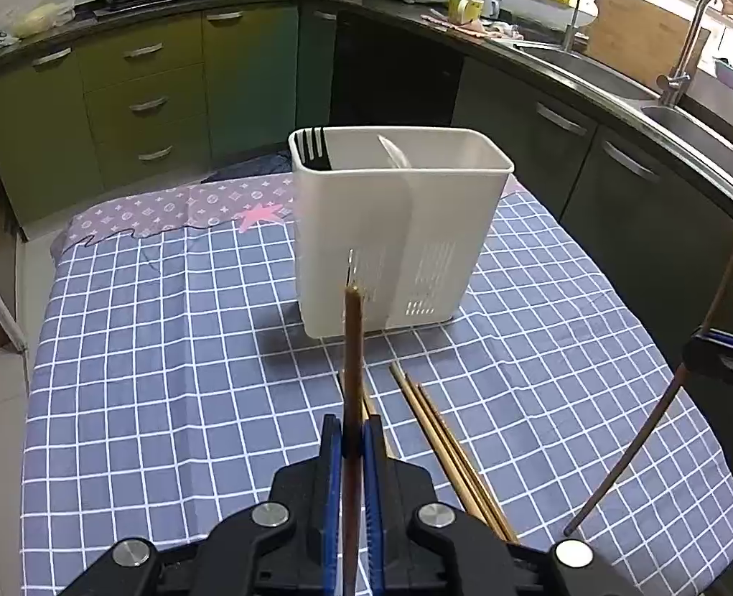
For point <583, 2> versus point <657, 35>, the deeper object is point <583, 2>.
The distance from the camera to point <456, 86> is 1045 millimeters.
The camera is separated from point <125, 503> by 243 millimeters.
Of the pair point <506, 266> and point <176, 131>, the one farther out is point <176, 131>.
Seen from the camera, point <299, 100> lies at a depth of 1769 millimeters.
The straight-line distance between point <583, 2> and point <125, 503> is 1672 millimeters.
